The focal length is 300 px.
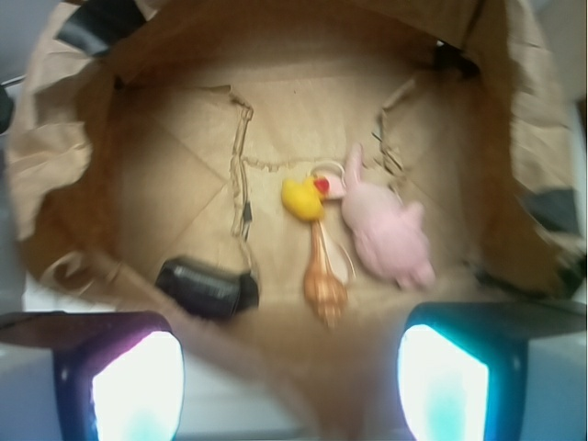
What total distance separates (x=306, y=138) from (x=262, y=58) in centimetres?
6.7

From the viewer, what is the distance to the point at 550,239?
0.348ft

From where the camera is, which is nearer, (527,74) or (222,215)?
(527,74)

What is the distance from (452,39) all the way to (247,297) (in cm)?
20.2

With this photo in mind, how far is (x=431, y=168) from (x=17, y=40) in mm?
355

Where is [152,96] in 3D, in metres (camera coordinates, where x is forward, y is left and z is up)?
(0.220, 0.095, 0.096)

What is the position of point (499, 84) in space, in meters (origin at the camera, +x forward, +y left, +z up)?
(0.145, -0.112, 0.071)

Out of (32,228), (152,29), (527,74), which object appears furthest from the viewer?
(152,29)

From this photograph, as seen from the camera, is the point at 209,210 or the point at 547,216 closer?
the point at 547,216

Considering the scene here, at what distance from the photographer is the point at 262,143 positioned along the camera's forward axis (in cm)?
21.9

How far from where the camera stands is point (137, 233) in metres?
0.21

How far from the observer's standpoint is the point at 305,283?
20.4 centimetres

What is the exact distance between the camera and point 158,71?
0.21 meters

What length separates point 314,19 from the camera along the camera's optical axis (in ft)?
0.66

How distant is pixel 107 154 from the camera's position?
208 millimetres

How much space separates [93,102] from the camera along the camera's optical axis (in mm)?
145

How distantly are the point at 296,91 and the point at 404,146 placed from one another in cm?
8.9

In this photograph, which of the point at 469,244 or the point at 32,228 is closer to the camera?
the point at 32,228

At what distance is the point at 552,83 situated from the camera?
0.11m

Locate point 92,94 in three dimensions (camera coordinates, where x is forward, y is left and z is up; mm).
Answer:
(142, 92, 64)

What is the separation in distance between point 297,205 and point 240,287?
0.212 feet

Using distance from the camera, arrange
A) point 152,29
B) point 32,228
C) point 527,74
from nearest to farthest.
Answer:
point 32,228, point 527,74, point 152,29

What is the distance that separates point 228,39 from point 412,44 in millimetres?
132
